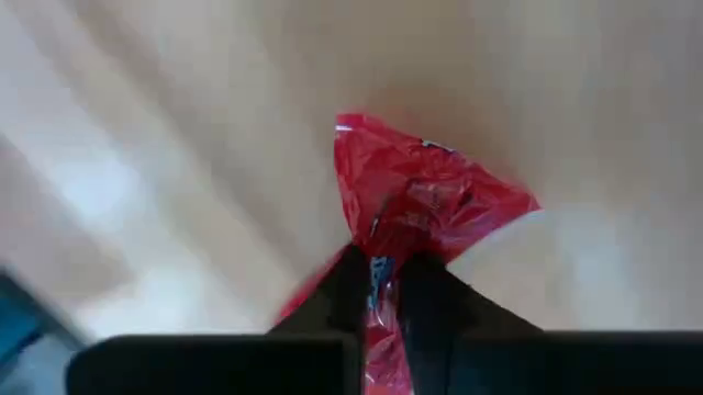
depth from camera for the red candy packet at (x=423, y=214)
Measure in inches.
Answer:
3.6 inches
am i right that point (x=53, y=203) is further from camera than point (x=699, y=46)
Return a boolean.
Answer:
true
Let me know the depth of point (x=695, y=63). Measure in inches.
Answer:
2.7 inches
